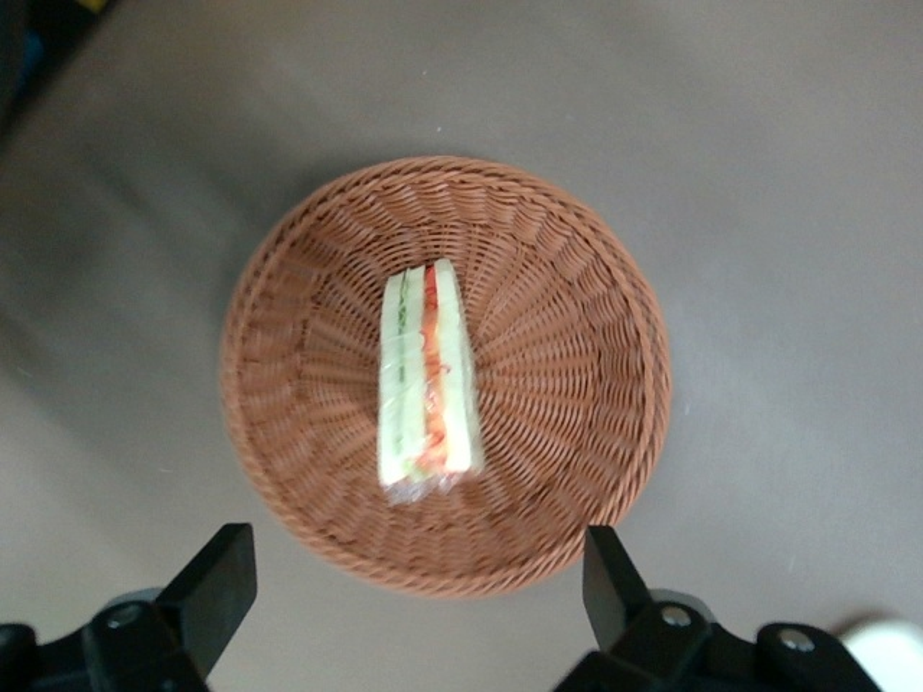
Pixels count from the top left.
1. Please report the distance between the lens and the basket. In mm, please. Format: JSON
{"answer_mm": 391}
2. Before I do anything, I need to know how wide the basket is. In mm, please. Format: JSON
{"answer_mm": 288}
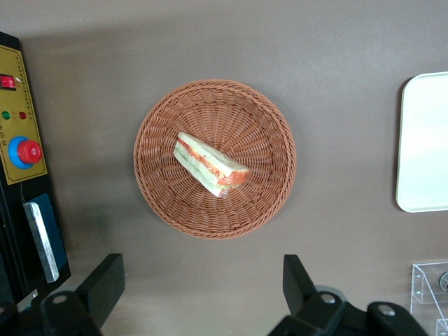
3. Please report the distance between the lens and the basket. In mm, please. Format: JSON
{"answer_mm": 523}
